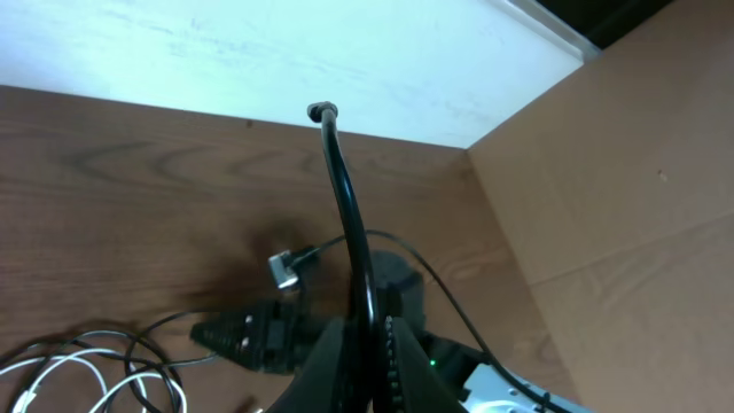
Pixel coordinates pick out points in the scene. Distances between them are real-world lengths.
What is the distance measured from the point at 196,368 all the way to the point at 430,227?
20.73 inches

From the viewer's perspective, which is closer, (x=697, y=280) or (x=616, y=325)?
(x=697, y=280)

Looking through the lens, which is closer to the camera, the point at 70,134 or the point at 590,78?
the point at 70,134

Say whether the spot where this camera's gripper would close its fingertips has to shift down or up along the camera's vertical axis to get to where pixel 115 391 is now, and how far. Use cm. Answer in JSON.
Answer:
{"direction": "down", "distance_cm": 15.5}

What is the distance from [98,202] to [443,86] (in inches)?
24.30

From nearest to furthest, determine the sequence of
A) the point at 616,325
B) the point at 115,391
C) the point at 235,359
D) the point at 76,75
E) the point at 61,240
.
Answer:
the point at 235,359 < the point at 115,391 < the point at 61,240 < the point at 76,75 < the point at 616,325

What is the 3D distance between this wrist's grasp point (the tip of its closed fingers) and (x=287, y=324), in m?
0.282

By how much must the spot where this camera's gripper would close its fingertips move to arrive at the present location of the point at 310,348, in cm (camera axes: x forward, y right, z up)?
(26.5, -5.7, -10.3)

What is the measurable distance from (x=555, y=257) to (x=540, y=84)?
415 millimetres

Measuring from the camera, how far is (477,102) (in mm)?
860

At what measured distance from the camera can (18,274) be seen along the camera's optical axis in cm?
37.5

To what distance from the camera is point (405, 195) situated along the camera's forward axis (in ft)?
2.659

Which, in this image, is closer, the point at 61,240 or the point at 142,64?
the point at 61,240

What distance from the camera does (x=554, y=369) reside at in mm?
840

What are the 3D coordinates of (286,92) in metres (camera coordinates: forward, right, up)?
(0.618, -0.139, 0.190)

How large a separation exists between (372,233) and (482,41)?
15.73 inches

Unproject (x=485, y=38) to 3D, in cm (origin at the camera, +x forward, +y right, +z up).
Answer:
(66.2, 20.7, 30.1)

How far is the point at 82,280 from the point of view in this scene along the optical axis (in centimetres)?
40.4

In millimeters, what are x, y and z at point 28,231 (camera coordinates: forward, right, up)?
(395, -366, -26)

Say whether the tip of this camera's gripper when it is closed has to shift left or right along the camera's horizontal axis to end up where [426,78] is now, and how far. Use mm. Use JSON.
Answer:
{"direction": "right", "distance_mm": 108}

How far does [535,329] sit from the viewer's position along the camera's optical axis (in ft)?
2.848

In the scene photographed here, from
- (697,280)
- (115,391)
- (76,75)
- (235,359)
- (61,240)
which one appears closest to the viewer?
(235,359)

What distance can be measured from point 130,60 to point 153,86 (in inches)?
2.03

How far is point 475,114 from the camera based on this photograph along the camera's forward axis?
2.979 feet

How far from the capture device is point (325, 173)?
2.286ft

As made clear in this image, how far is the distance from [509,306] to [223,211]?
0.655m

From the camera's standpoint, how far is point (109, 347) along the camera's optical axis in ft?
1.285
